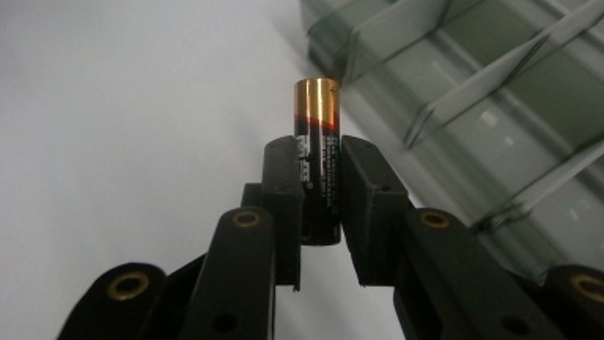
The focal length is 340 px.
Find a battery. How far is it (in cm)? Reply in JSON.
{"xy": [316, 92], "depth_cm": 9.2}
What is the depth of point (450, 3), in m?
0.179
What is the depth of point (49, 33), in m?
0.229
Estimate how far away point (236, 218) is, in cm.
7.0
